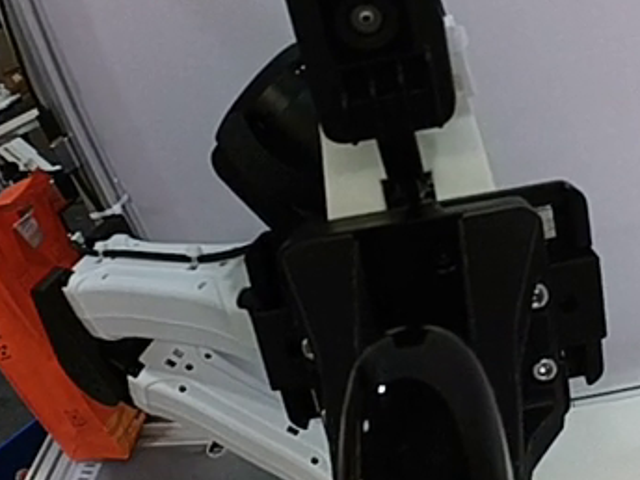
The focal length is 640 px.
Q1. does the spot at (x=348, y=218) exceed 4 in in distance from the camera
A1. Yes

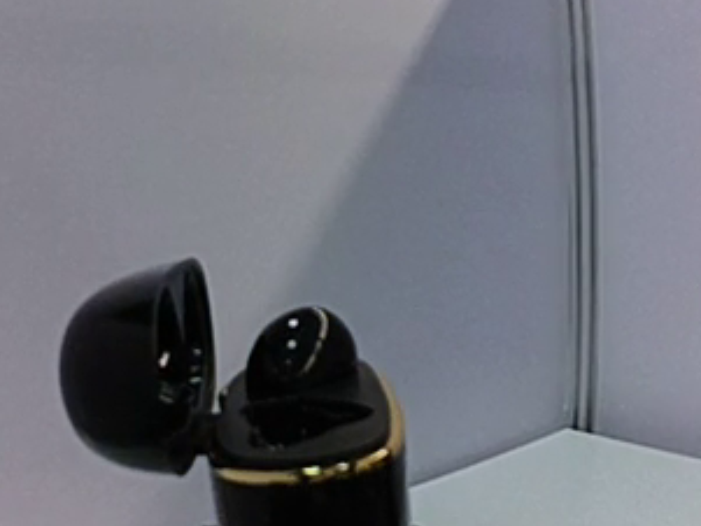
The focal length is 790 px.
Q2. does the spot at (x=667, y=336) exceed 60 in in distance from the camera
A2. No

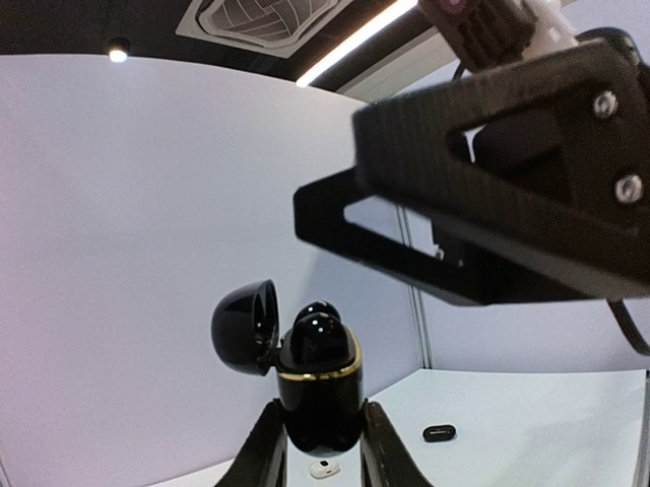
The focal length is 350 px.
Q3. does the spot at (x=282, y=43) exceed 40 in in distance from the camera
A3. Yes

